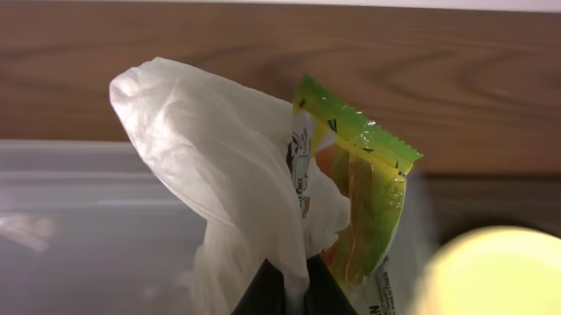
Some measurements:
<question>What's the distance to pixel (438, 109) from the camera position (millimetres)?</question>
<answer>306 millimetres.</answer>
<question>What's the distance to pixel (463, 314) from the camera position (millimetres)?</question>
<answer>230 millimetres.</answer>
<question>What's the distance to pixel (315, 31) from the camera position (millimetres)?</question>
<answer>344 millimetres.</answer>
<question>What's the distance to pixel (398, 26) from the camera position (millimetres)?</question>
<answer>351 millimetres.</answer>
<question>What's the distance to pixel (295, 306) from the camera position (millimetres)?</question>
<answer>62 millimetres.</answer>
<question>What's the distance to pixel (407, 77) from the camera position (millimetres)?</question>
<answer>322 millimetres.</answer>
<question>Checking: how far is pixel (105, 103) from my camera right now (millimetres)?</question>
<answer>299 millimetres.</answer>
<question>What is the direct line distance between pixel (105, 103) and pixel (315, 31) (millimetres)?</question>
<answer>223 millimetres.</answer>
